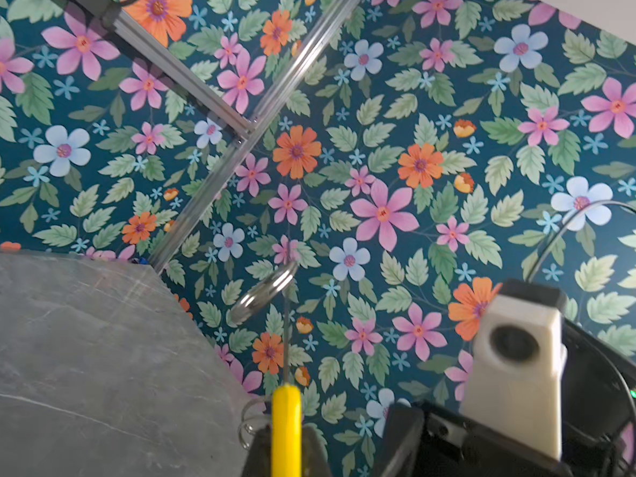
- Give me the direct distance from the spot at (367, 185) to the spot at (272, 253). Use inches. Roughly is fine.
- Around 10 inches
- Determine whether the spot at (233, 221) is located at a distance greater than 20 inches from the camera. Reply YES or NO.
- YES
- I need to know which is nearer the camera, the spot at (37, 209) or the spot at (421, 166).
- The spot at (37, 209)
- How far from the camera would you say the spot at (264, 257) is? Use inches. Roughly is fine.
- Around 34 inches
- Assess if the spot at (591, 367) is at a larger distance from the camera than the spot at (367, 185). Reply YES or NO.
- NO
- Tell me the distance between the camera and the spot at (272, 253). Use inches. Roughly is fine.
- Around 33 inches
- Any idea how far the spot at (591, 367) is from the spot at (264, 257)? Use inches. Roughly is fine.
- Around 27 inches
